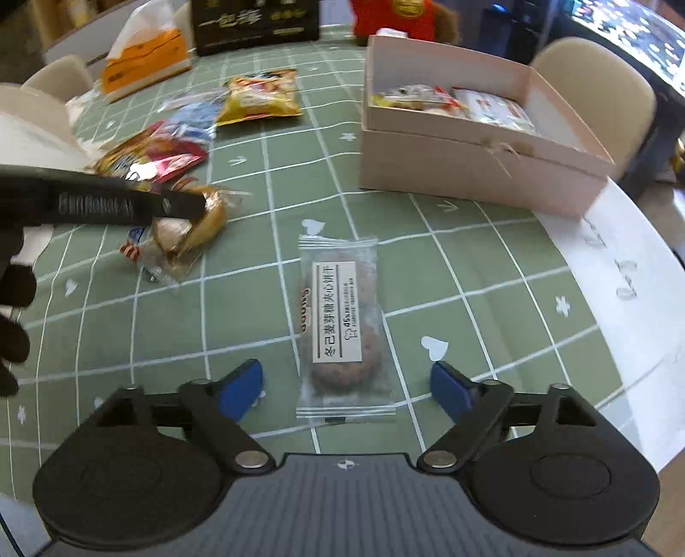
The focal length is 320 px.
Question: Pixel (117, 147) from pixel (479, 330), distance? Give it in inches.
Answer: My estimate is 15.0 inches.

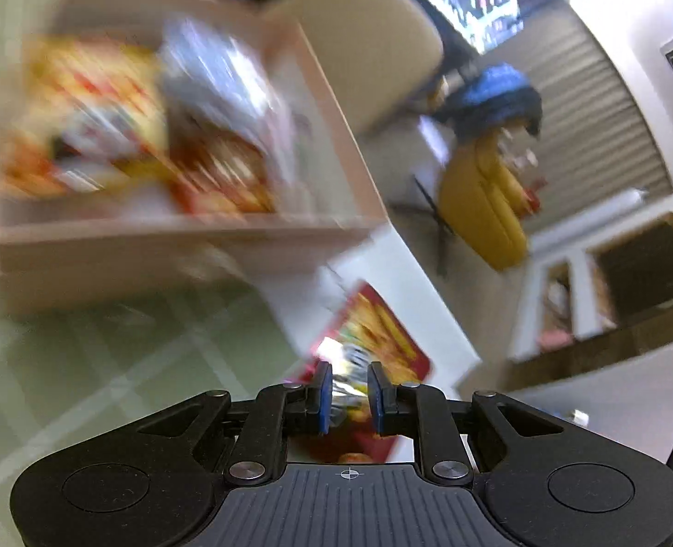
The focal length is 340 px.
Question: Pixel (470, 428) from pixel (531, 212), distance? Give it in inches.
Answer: My estimate is 139.2 inches.

